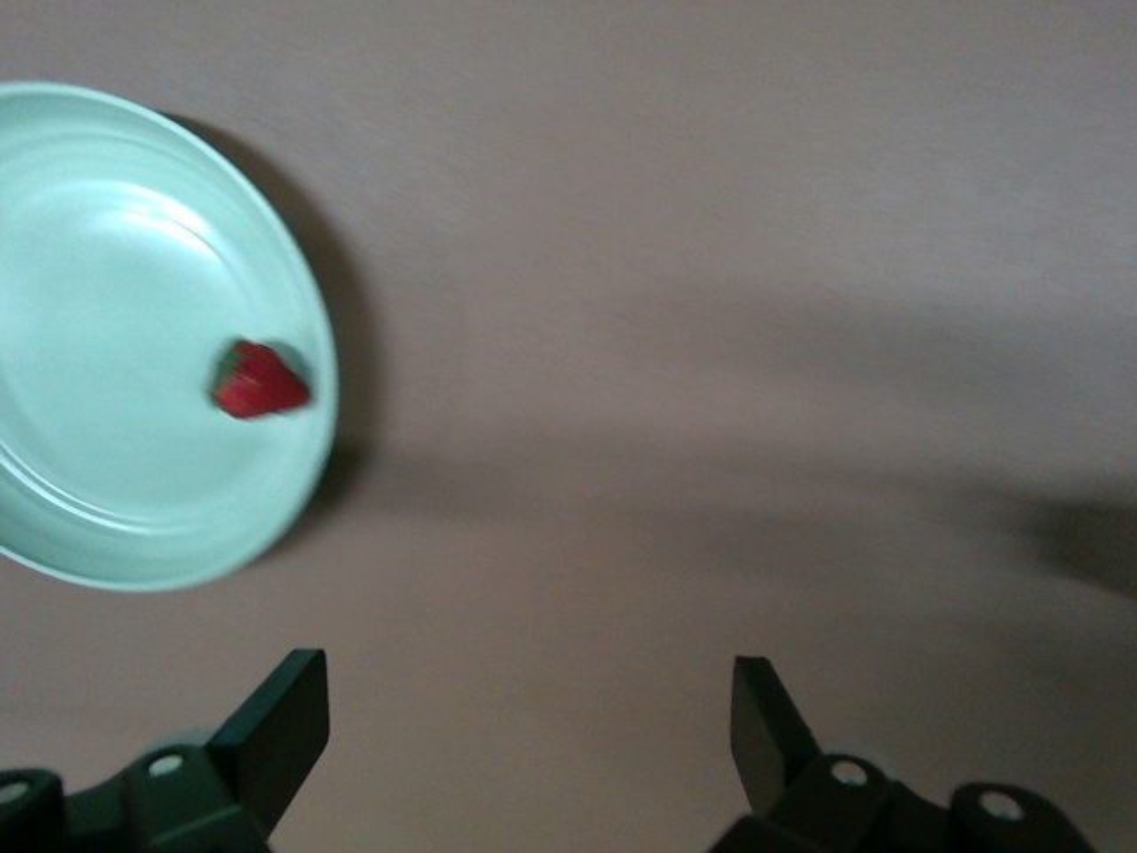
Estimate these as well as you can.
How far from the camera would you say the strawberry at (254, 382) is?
The strawberry at (254, 382) is at a depth of 26.2 cm.
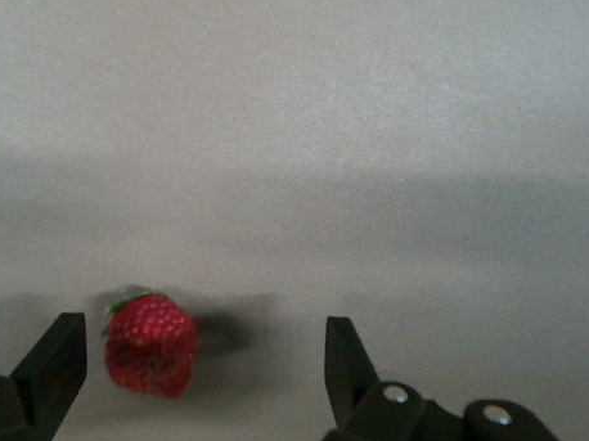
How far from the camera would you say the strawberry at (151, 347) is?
The strawberry at (151, 347) is at a depth of 16.1 cm.
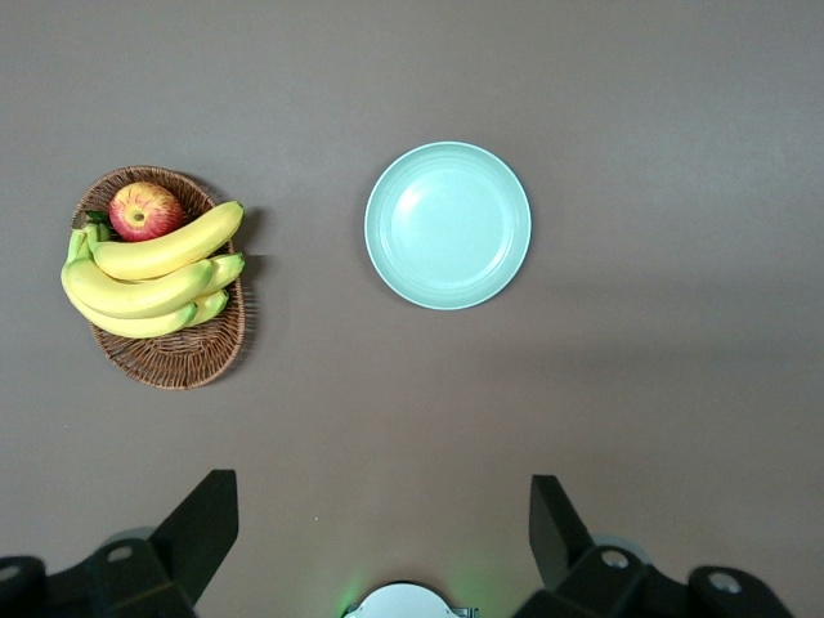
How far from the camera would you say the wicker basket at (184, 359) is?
The wicker basket at (184, 359) is at a depth of 65.5 cm.
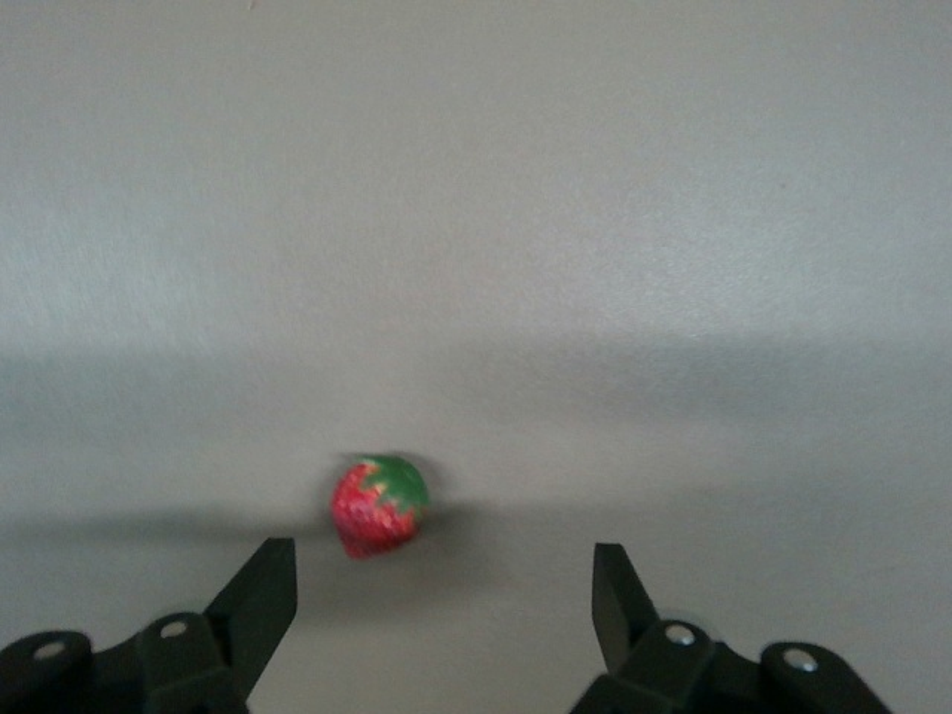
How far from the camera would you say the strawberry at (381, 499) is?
The strawberry at (381, 499) is at a depth of 19.3 cm.
